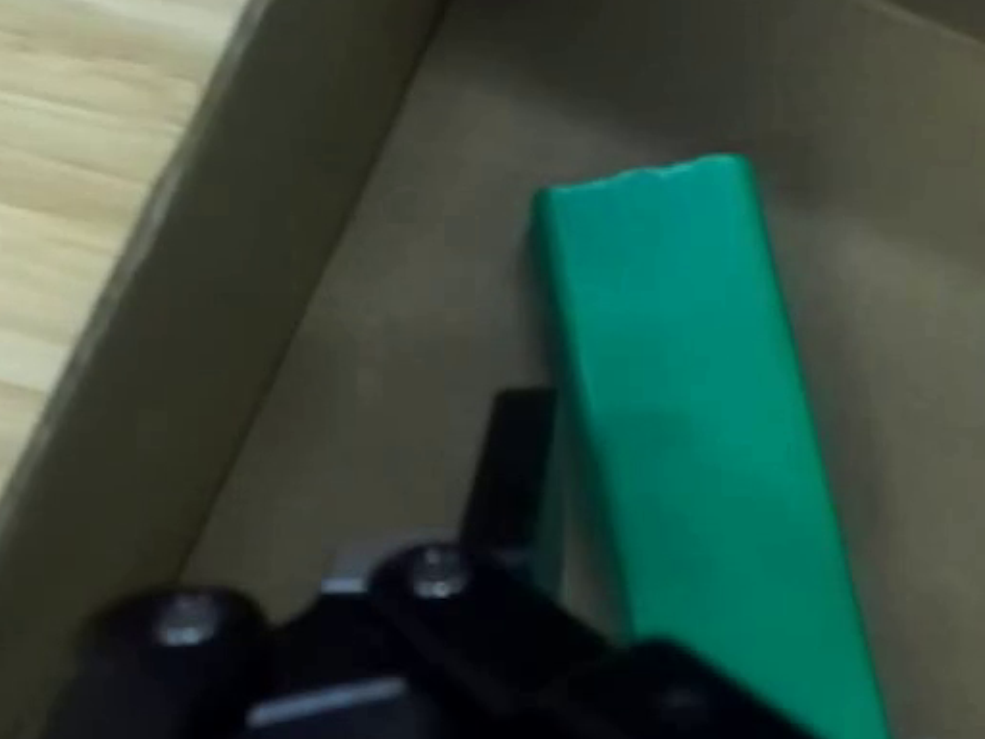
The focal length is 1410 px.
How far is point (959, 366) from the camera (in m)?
0.195
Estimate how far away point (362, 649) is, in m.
0.113
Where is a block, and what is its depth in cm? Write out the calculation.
Position in the image: (710, 435)
Endpoints: (592, 505), (820, 448)
Size in the image = sqrt((820 - 592)^2 + (505 - 448)^2) = 235 px
Physical size ≈ 2.9 cm
Depth = focal length * physical size / size in the image = 1410 * 2.9 / 235 = 17.4 cm
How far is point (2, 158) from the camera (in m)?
0.182
